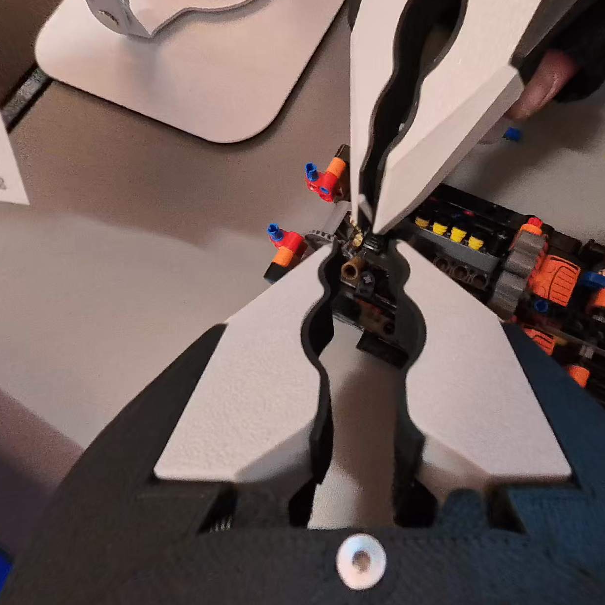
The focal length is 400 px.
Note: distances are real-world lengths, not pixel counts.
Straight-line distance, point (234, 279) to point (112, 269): seven centimetres.
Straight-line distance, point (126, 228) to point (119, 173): three centimetres.
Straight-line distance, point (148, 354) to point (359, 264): twelve centimetres.
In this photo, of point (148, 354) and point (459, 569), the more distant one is point (148, 354).
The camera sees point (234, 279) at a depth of twenty-one centimetres.
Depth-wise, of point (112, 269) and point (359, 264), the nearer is point (359, 264).
